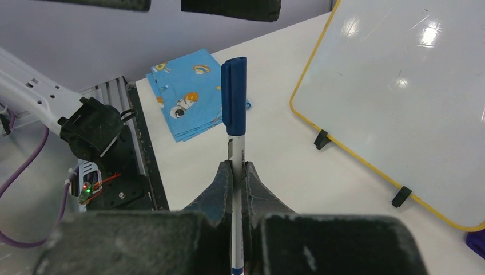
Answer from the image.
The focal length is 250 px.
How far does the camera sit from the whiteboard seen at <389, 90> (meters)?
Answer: 0.374
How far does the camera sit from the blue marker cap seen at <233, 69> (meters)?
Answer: 0.124
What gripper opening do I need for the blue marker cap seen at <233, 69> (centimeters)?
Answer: 1.2
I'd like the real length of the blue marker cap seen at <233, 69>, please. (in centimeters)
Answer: 4.0
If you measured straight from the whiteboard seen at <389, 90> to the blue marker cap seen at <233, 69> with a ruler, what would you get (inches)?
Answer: 13.5
